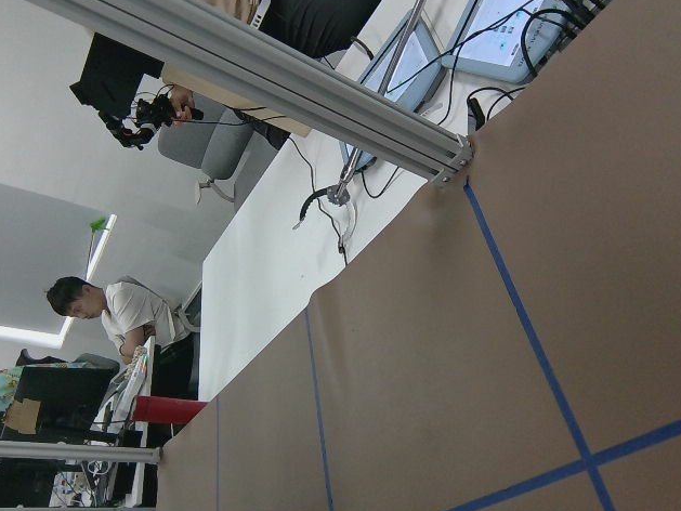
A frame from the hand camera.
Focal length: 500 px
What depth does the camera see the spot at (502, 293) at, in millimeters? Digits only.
551
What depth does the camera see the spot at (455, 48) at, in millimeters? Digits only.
848
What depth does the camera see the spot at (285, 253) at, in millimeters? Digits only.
1283
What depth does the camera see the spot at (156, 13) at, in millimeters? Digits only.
444
